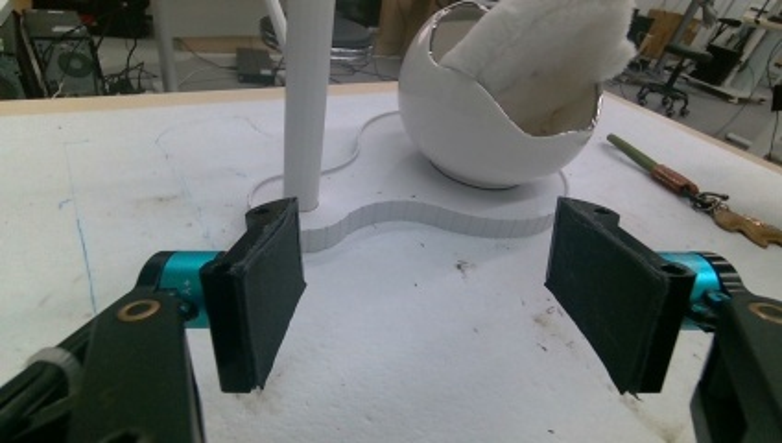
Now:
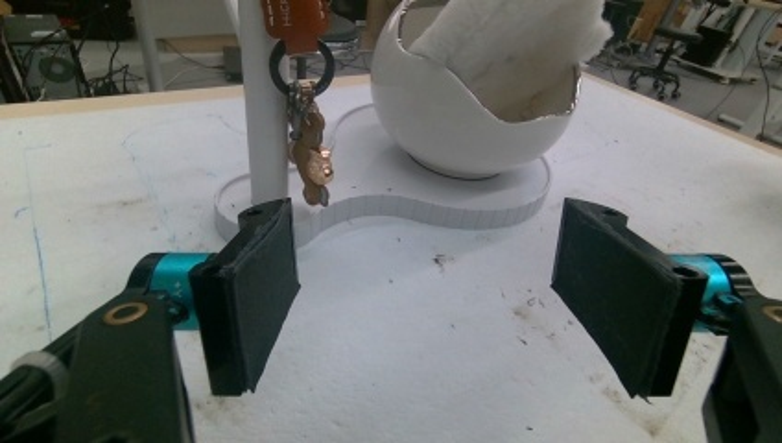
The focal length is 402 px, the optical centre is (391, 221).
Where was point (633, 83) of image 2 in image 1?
[642, 99]
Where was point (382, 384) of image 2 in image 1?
[410, 383]
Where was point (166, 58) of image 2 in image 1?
[181, 57]
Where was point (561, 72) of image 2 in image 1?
[583, 89]
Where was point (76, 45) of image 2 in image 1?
[95, 41]
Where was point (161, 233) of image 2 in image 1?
[196, 229]
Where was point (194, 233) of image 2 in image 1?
[227, 230]
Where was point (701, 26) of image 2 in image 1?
[711, 45]
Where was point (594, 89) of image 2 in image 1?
[608, 105]
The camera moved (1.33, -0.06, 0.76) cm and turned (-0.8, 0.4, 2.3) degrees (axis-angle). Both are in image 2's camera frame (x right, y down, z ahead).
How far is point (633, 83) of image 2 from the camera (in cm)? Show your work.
Same point in image 1: (642, 99)
Lens distortion: small
Without the rotation = (642, 99) rotated by (0.8, -0.4, -2.3) degrees = (634, 83)
Shift in x = 634 - 633 = 1 px, too small to triangulate
Estimated depth ≈ 298.8 cm
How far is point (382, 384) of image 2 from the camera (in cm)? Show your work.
Same point in image 1: (410, 383)
Lens distortion: small
Without the rotation = (410, 383) rotated by (0.8, -0.4, -2.3) degrees = (413, 376)
Shift in x = 413 - 382 = 31 px
Pixels from centre = 413 - 391 = 22 px
Depth = (focal length × move right - pixels from centre × move ahead) / shift = (402 × 1.33 - 22 × 0.76) / 31 = (534.66 - 16.72) / 31 = 517.94 / 31 = 16.7 cm
